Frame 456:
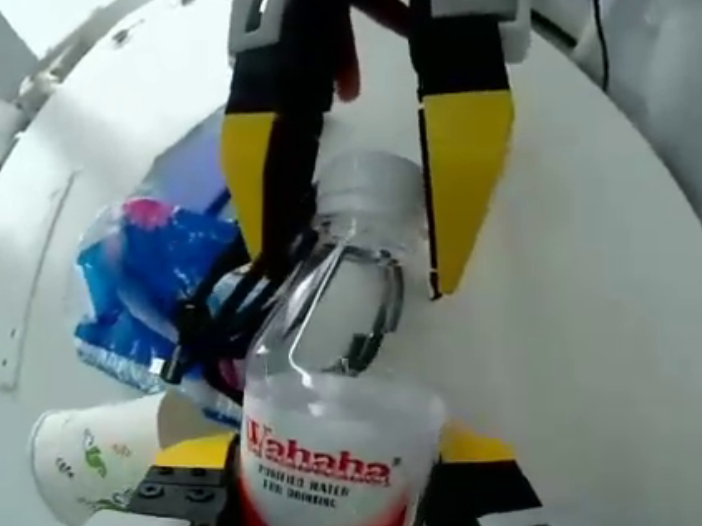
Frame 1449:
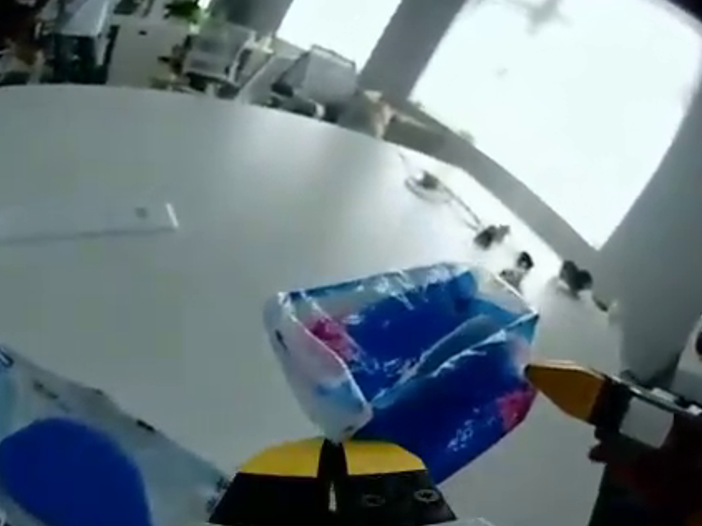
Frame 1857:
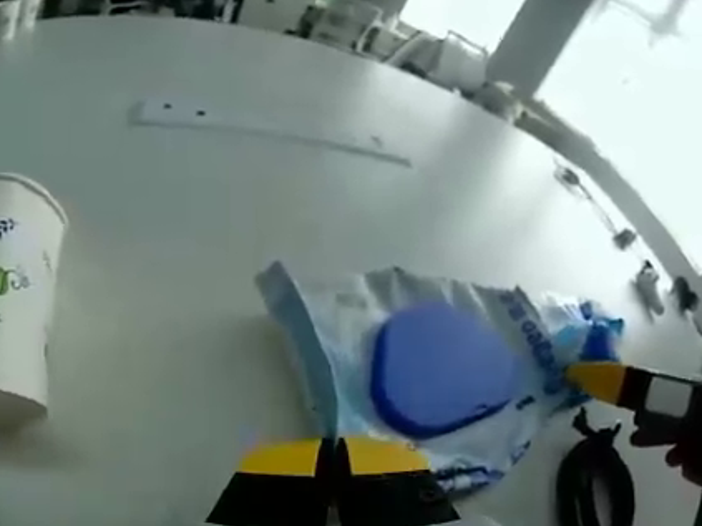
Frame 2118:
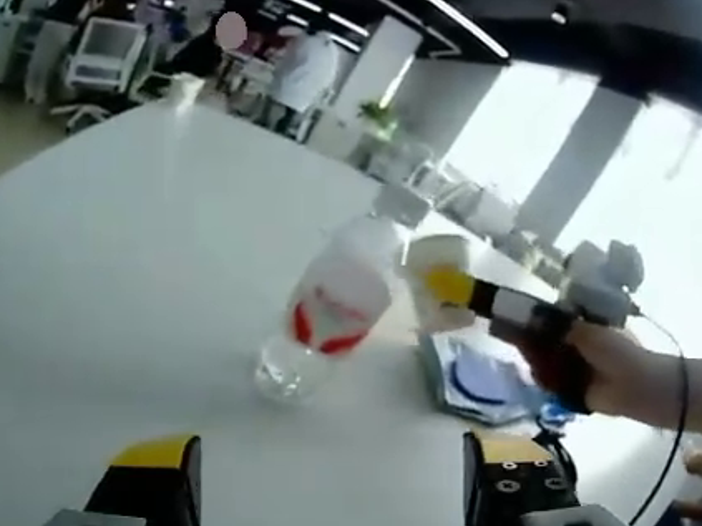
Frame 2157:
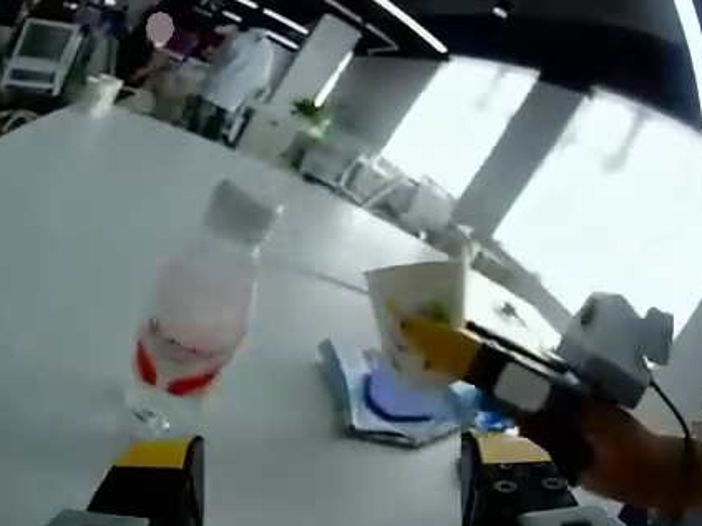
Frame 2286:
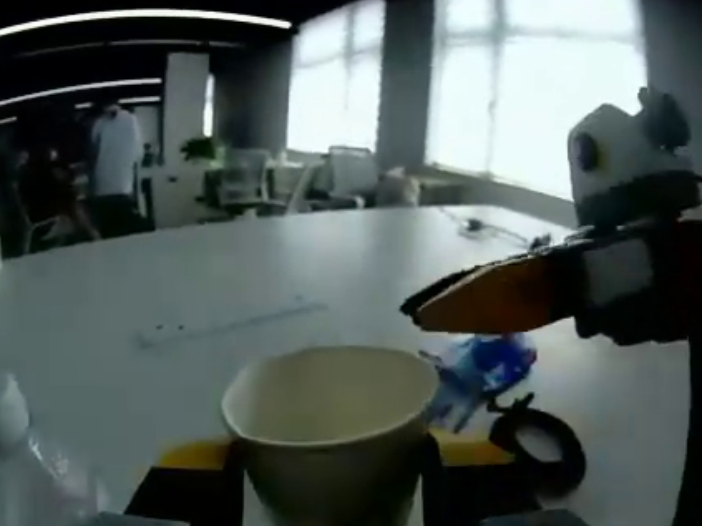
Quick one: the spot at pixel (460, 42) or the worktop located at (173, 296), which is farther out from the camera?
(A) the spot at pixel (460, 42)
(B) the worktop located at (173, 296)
(A)
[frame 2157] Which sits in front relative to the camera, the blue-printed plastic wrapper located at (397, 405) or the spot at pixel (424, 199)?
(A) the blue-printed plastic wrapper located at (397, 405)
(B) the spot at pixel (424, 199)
(A)
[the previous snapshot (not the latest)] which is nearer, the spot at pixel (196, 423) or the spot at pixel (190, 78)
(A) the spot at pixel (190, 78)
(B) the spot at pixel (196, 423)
(B)
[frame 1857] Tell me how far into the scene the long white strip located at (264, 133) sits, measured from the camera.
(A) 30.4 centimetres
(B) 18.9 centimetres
(A)
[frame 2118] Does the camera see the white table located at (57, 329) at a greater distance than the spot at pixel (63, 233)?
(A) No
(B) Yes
(A)
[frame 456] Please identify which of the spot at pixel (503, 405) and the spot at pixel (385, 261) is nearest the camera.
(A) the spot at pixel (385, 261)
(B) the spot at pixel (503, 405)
(A)
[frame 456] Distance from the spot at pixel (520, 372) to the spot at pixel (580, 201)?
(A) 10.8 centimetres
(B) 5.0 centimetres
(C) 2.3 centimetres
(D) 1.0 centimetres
(A)
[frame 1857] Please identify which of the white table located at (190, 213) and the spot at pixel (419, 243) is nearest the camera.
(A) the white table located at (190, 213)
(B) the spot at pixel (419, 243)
(A)
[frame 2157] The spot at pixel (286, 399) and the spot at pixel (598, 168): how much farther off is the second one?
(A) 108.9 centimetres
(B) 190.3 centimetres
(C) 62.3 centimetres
(B)
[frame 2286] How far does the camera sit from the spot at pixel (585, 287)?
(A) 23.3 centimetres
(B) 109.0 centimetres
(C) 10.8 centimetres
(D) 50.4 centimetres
(C)
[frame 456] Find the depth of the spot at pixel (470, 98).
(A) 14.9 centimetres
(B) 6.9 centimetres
(B)
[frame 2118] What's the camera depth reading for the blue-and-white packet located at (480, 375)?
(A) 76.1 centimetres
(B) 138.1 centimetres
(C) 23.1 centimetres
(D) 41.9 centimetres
(D)
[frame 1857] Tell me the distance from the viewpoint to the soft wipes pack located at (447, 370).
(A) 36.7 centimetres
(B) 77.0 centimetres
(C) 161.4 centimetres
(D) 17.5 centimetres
(D)
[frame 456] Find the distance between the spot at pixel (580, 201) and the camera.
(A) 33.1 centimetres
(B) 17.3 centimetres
(B)
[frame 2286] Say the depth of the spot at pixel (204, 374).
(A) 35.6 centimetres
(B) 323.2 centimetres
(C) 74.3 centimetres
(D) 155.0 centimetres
(A)
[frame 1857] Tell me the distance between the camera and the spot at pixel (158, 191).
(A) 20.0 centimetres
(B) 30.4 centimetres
(A)
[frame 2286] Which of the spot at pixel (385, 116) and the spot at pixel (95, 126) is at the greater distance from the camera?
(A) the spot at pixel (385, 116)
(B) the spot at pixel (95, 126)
(A)
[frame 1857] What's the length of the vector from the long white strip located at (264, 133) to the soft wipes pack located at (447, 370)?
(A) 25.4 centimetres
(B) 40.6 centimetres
(A)
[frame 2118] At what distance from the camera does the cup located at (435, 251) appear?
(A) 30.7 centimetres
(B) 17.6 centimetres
(A)
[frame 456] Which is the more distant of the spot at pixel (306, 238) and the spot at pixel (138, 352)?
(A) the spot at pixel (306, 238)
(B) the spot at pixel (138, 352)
(B)
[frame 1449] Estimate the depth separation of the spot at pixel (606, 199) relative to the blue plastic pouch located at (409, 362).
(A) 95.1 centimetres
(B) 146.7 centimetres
(B)
